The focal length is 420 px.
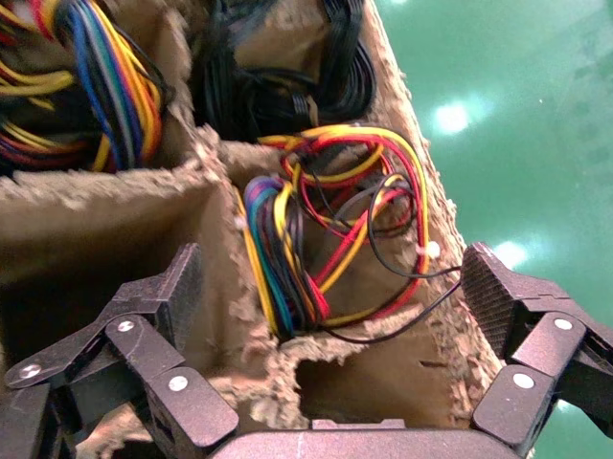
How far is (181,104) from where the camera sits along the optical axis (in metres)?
0.184

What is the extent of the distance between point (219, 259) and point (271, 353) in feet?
0.155

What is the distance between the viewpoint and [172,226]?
21.1 cm

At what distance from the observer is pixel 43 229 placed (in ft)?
0.528

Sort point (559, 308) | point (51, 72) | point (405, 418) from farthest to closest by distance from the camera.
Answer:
point (405, 418), point (51, 72), point (559, 308)

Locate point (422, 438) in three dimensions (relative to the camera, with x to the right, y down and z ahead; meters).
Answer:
(0.018, 0.032, 0.064)

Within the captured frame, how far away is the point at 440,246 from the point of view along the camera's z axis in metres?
0.211

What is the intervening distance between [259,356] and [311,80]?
0.152 metres

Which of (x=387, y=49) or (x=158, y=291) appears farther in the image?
(x=387, y=49)

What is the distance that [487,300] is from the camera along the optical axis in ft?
0.420

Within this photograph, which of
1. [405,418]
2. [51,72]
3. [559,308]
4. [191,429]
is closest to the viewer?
[191,429]

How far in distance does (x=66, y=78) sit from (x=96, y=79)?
6.3 centimetres

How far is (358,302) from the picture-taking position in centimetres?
23.1

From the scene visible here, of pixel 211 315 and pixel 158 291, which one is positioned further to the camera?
pixel 211 315

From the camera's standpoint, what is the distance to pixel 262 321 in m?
0.171

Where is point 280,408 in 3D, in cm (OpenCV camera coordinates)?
(-1.0, 7.0, 16.2)

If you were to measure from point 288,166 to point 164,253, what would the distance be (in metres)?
0.092

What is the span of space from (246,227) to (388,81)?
0.109 meters

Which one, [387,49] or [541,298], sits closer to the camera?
[541,298]

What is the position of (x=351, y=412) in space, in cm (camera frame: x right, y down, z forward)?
(3.0, 12.4, 27.9)

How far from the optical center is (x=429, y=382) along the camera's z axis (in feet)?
0.734

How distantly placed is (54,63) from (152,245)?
10.2 centimetres

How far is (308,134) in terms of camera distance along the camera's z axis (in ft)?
0.681
